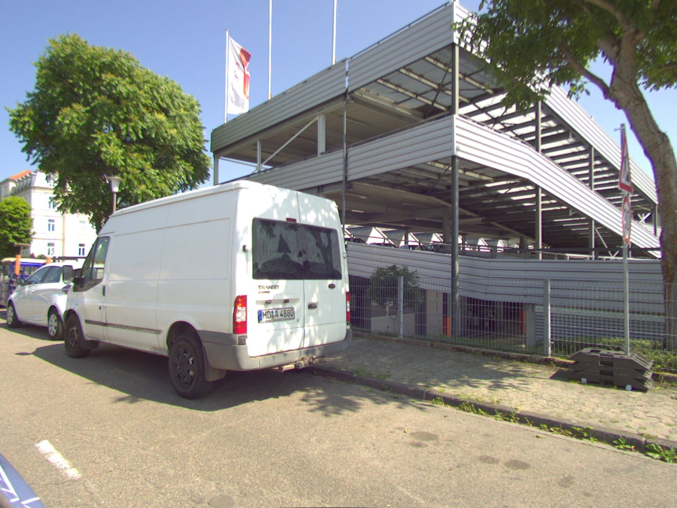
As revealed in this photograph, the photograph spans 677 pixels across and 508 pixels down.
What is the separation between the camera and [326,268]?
512 centimetres

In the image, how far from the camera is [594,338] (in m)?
8.79

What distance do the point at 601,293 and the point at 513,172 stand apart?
16.8 ft

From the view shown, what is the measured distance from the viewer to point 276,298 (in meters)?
4.47

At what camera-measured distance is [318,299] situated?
16.4 feet

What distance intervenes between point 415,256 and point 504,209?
7.96 m

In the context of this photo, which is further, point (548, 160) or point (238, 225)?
point (548, 160)

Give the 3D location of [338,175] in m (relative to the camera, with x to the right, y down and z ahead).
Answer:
(0.00, -2.68, 14.84)

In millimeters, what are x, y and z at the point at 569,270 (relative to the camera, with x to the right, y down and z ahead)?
(5465, 388, 10070)

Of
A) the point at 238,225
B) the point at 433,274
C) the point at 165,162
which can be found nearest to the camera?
the point at 238,225

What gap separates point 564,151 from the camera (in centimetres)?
1946

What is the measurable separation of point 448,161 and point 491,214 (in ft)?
27.0

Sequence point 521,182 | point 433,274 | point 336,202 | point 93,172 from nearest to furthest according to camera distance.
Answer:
point 336,202 < point 433,274 < point 521,182 < point 93,172

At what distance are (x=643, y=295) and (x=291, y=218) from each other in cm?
839

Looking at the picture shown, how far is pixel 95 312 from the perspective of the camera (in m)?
6.07

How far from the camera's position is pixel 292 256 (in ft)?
15.3

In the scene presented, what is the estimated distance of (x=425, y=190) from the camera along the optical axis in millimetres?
16915

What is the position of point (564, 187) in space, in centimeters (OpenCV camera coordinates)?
(847, -242, 1594)

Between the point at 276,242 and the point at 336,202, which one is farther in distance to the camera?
the point at 336,202

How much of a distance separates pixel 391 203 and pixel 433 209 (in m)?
2.83

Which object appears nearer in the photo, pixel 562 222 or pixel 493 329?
pixel 562 222

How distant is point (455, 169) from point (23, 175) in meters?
89.6

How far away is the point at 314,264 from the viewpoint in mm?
5015
